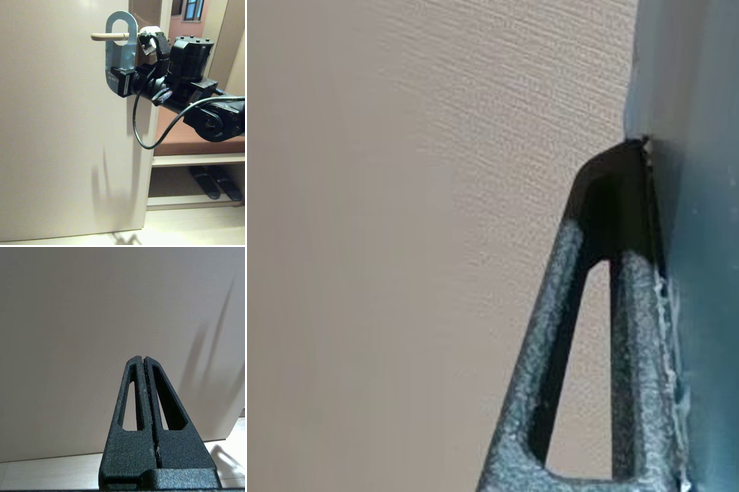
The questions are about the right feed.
How far into the scene is pixel x=501, y=232, counting from the camera? No need to be exact.
=> The camera is 10 inches from pixel x=501, y=232.
Estimate the distance that separates pixel x=358, y=310 and pixel x=254, y=115. No need to be exact.
=> I'd say 3 inches.
How far away does pixel x=380, y=398 sit from the point where this was shot? No need to be exact.
=> It's about 13 inches away.
Tell me how much more distant pixel x=272, y=279 is than pixel x=347, y=54. No need to be exact.
=> About 4 inches.
Tell me the distance from the camera to pixel x=351, y=144. No need to be exact.
=> The depth is 11 inches.
